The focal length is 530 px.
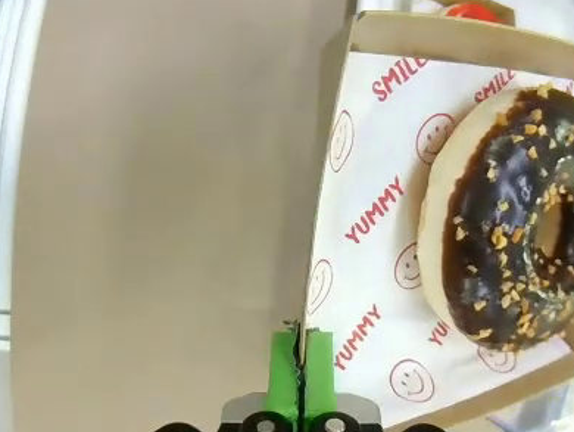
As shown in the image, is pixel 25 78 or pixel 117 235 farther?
pixel 25 78

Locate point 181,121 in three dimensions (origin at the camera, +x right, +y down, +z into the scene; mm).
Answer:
(-83, -75, 413)

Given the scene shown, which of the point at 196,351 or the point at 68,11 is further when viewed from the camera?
the point at 196,351

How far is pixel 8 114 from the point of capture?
0.486 metres

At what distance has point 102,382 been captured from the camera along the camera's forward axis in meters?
0.418

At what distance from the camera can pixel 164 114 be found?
40.7cm

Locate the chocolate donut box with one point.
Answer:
(496,44)

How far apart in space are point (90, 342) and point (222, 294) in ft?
0.391

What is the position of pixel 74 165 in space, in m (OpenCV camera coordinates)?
(-0.163, -0.039, 0.387)

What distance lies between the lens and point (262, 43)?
42.8 cm

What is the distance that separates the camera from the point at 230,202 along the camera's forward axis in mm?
438

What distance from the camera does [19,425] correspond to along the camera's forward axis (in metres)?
0.396

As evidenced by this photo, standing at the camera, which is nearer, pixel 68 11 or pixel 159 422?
pixel 68 11

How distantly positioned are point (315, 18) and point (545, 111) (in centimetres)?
30.4

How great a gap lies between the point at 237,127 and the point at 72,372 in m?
0.246

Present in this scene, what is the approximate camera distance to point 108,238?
405 millimetres

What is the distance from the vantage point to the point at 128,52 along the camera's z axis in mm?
390

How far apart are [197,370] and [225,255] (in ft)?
0.344
